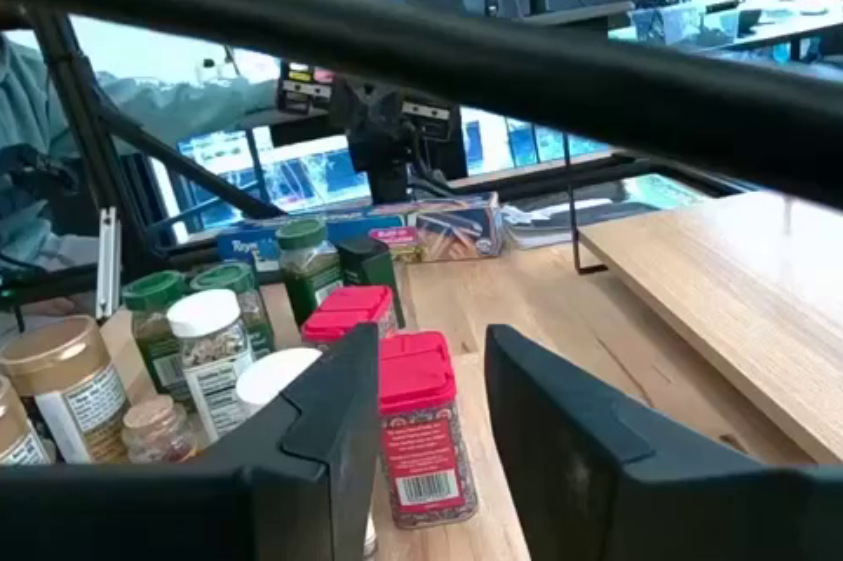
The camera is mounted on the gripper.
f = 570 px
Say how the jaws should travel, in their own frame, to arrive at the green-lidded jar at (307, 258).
left: 7.3 cm / down: 11.4 cm / forward: 33.9 cm
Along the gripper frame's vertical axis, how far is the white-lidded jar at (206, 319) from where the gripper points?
down: 10.4 cm
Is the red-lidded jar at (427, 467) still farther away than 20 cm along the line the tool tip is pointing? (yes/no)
no
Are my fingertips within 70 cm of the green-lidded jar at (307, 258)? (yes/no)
yes
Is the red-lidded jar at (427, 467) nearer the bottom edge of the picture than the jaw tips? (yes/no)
yes
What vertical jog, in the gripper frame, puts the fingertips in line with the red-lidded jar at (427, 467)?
down: 14.4 cm
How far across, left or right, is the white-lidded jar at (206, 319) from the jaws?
left: 11.8 cm
